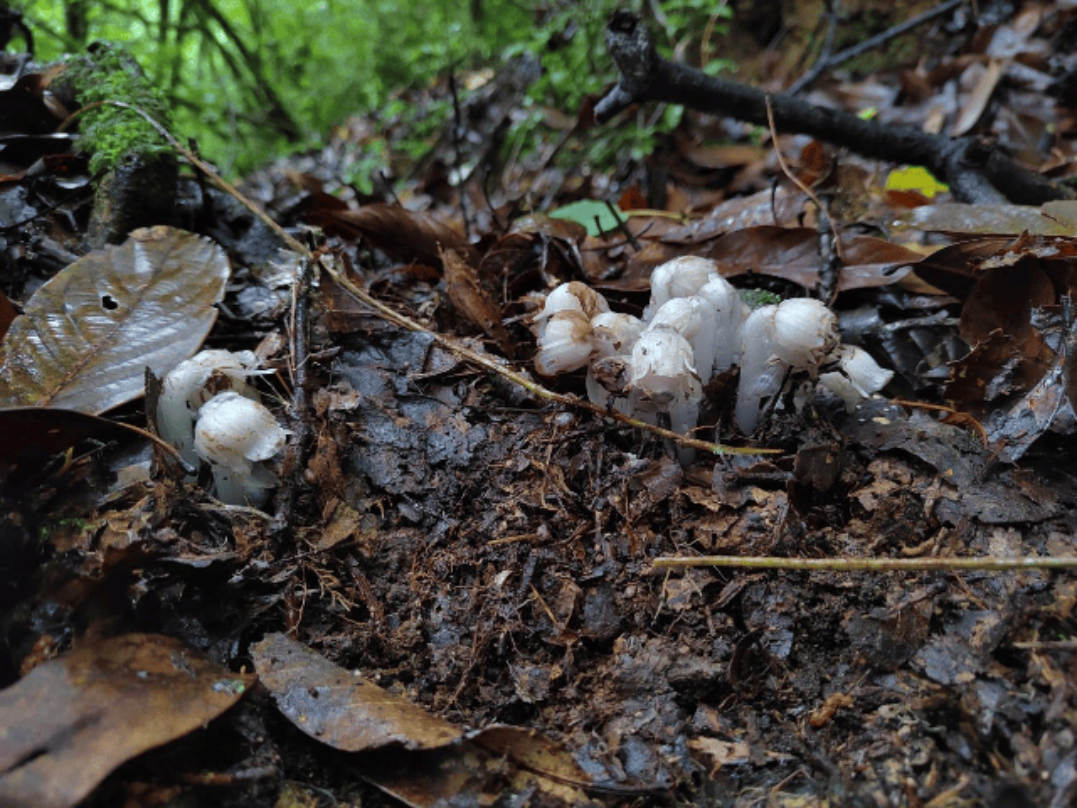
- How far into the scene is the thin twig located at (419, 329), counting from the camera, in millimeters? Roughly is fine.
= 264
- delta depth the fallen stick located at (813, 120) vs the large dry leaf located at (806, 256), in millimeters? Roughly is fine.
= 47
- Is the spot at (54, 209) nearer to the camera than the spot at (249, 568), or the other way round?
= spot at (249, 568)
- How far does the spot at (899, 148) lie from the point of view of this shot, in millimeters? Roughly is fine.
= 356
